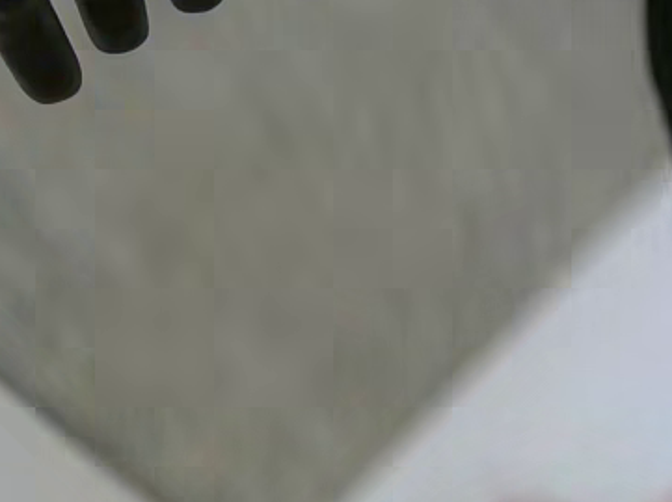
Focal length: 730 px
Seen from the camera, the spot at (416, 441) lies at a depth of 62 centimetres.
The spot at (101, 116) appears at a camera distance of 56 centimetres.
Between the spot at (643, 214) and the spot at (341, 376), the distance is 29 centimetres.
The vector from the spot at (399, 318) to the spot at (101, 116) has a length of 29 centimetres.
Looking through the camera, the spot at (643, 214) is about 62 centimetres away.
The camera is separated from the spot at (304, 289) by 60 centimetres.
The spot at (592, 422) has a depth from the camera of 46 centimetres.
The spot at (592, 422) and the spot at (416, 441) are 19 centimetres apart.
